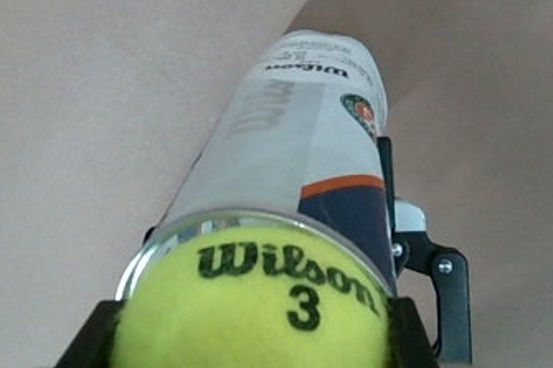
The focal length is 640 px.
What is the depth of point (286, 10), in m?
0.348
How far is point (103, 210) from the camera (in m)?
0.426
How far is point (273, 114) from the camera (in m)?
0.216
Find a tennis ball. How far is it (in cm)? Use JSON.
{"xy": [251, 357], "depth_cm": 12.0}
